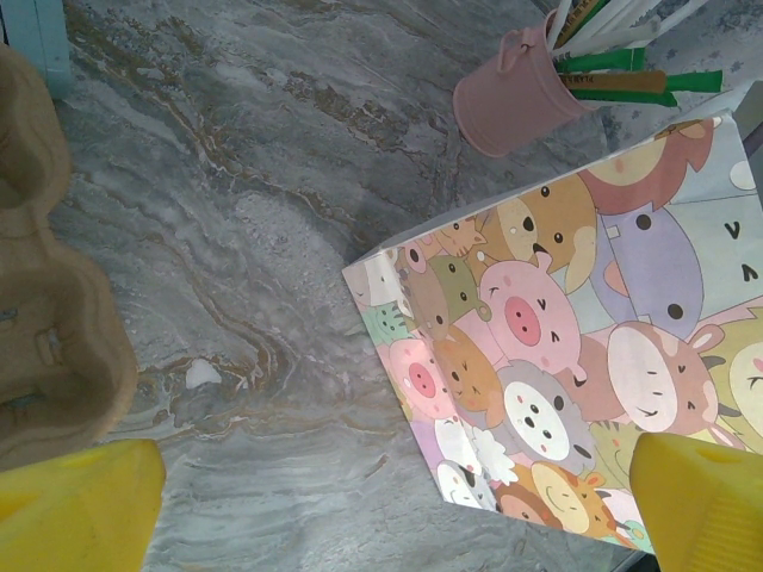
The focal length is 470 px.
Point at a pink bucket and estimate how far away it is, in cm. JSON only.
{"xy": [515, 100], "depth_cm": 42.8}
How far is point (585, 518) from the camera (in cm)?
26.6
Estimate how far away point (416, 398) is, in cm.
35.7
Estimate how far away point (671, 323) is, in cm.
18.3
